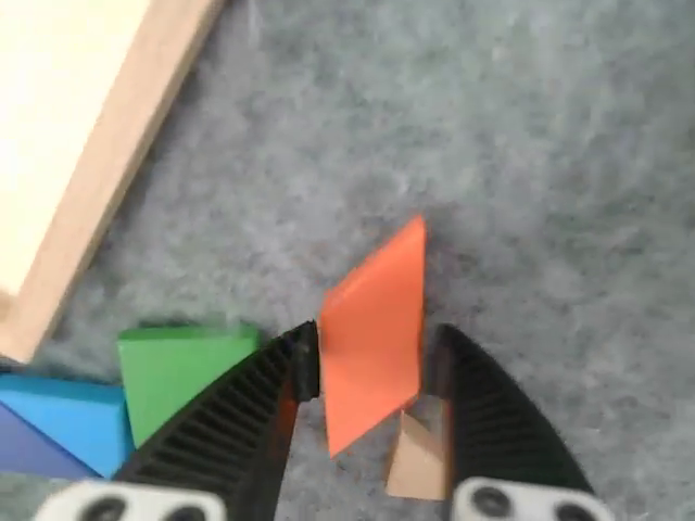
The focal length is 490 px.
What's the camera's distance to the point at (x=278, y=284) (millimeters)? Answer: Somewhere near 128 mm.
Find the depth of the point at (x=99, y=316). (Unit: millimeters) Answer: Close to 132 mm.
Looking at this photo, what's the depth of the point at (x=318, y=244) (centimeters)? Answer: 12.4 cm or so.
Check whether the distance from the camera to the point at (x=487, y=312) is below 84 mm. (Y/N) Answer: N
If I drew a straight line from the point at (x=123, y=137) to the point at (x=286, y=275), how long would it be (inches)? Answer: About 1.9 in apart.
